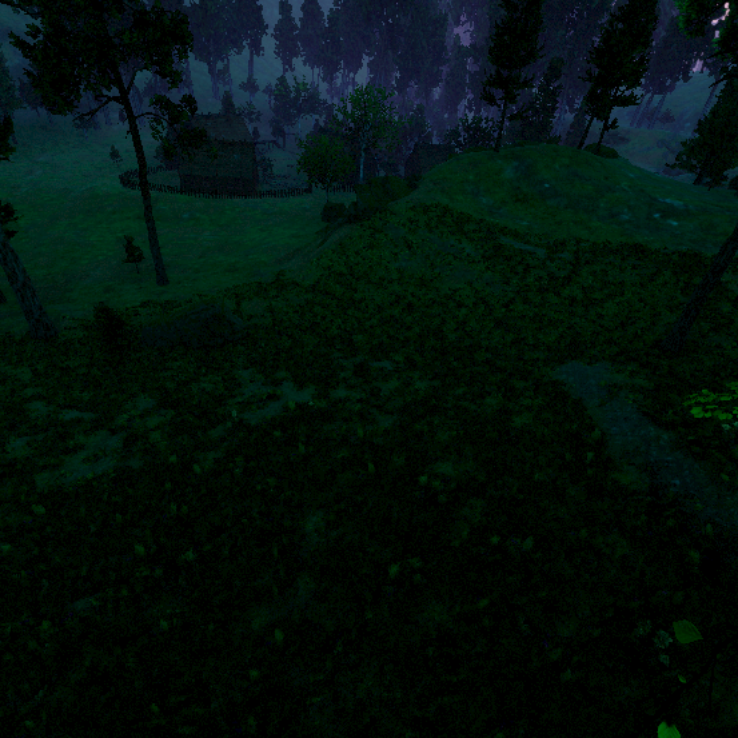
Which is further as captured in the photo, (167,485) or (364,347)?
(364,347)

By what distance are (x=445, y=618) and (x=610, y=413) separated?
34.5ft

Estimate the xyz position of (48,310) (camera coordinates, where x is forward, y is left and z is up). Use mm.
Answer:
(33300, 24362, 4436)

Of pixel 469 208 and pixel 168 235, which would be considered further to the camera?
pixel 168 235

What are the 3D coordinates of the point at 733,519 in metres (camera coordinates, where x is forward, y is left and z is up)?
(8.60, -7.58, -3.14)

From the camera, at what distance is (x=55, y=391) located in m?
21.4

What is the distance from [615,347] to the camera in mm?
20325

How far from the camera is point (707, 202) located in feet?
127

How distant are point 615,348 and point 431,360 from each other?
877 centimetres

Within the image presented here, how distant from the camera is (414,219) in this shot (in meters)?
34.8

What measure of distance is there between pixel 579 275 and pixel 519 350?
8364mm

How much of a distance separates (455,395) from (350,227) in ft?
82.5

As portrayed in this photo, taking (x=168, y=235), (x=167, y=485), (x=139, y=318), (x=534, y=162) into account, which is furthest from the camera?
(x=168, y=235)

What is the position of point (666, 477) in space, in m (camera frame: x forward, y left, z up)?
(10.46, -7.48, -2.72)

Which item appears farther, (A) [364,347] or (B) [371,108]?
(B) [371,108]

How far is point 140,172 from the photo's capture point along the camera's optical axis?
113 ft

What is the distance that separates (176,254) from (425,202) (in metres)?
29.4

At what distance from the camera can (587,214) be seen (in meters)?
37.5

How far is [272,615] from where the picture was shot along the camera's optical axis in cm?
717

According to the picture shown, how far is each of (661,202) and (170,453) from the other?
1735 inches

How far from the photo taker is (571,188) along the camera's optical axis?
39886mm

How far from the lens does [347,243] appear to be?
35.8m

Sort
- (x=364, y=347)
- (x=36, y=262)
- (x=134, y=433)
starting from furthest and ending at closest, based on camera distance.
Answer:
(x=36, y=262) → (x=364, y=347) → (x=134, y=433)
